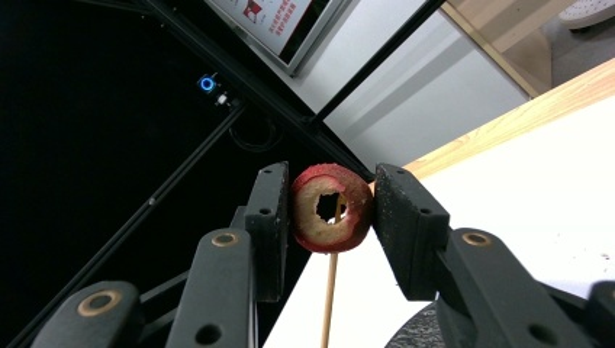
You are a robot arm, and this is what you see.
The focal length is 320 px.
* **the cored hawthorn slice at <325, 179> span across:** 3 centimetres
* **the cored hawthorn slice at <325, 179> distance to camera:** 11 centimetres
